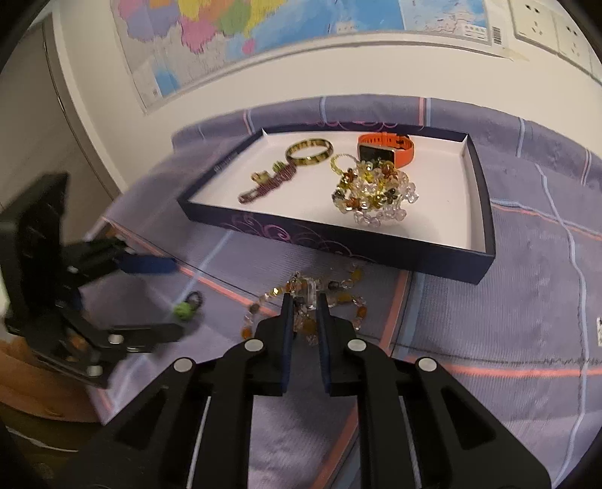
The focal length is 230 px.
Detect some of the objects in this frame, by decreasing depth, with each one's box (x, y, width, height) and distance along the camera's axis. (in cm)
gold bangle: [285, 138, 48, 28], 26.5 cm
orange smartwatch: [358, 132, 57, 37], 20.8 cm

